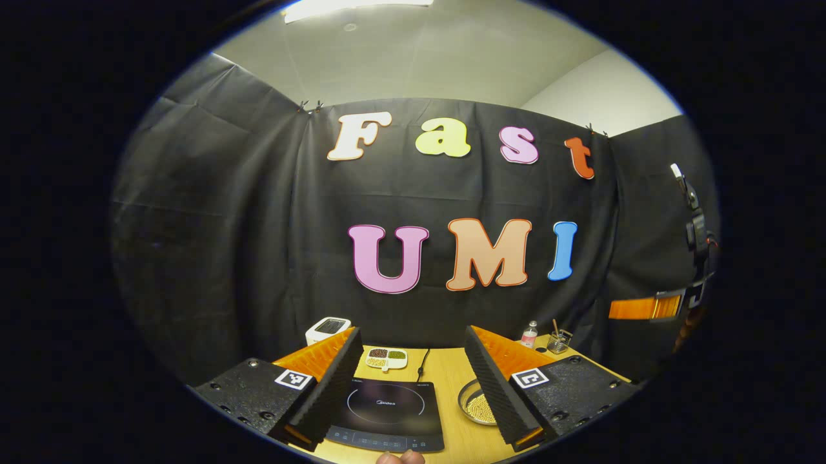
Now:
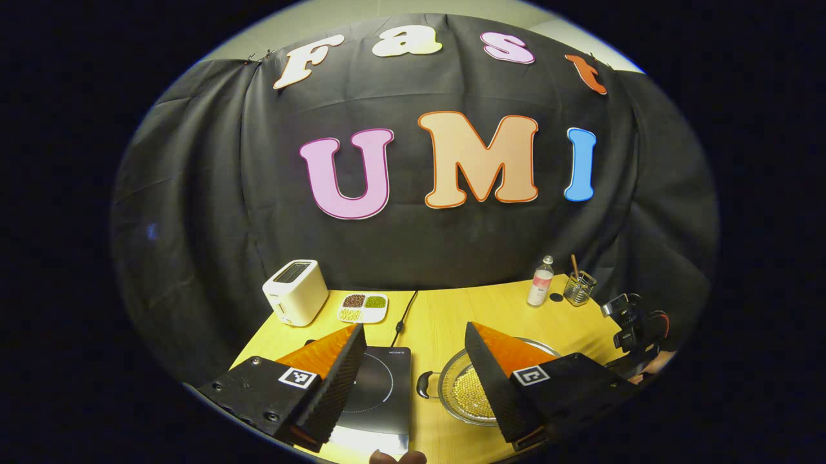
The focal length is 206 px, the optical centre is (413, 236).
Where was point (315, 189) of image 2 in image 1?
[357, 265]
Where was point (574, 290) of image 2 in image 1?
[555, 343]
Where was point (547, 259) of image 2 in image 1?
[532, 323]
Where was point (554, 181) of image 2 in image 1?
[540, 267]
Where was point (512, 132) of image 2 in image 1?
[512, 234]
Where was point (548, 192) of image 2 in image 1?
[535, 276]
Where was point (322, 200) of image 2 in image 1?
[362, 275]
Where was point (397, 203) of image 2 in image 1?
[424, 285]
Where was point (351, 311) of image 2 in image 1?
[377, 360]
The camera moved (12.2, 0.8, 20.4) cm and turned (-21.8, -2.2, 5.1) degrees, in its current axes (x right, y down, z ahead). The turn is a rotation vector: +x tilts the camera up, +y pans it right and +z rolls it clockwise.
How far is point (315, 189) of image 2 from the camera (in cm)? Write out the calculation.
In image 1: (357, 265)
Lens distortion: too large to triangulate
Depth by eye: about 57.5 cm
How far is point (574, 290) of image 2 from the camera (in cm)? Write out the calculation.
In image 1: (555, 343)
Lens distortion: too large to triangulate
Depth by eye: about 51.5 cm
